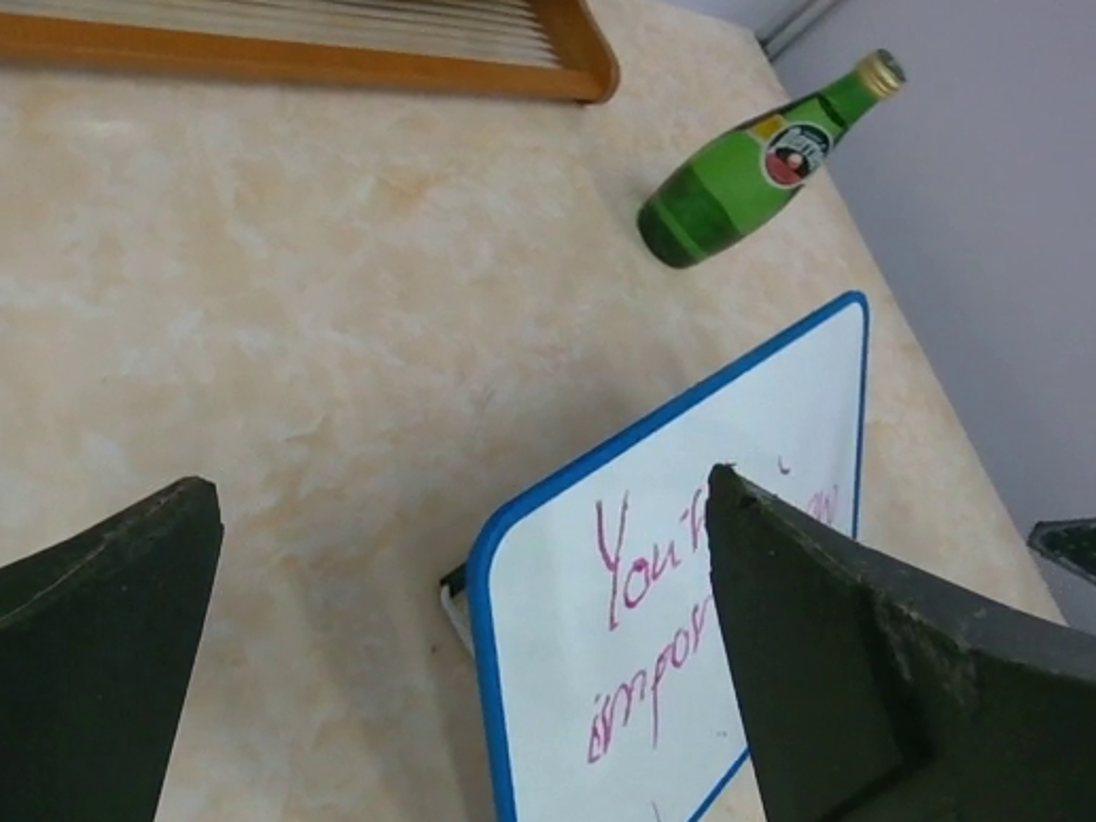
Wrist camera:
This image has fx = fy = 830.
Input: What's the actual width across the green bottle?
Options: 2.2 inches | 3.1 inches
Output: 2.2 inches
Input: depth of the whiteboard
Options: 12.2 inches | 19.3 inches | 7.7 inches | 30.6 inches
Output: 12.2 inches
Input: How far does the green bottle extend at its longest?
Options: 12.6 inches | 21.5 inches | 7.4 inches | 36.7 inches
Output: 7.4 inches
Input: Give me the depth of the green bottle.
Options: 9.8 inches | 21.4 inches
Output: 21.4 inches
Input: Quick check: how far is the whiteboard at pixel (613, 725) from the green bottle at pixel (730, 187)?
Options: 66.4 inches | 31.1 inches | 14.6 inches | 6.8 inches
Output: 14.6 inches
